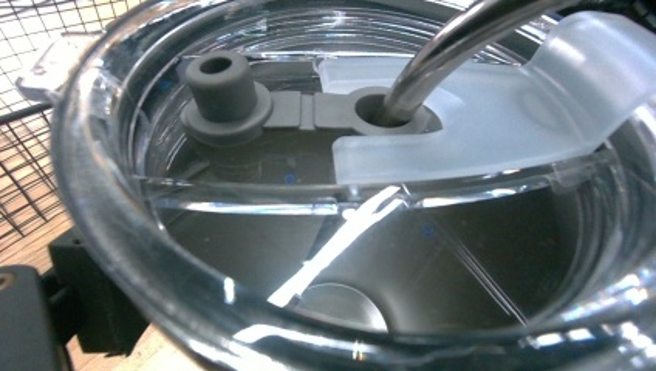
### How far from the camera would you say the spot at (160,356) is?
around 16.7 centimeters

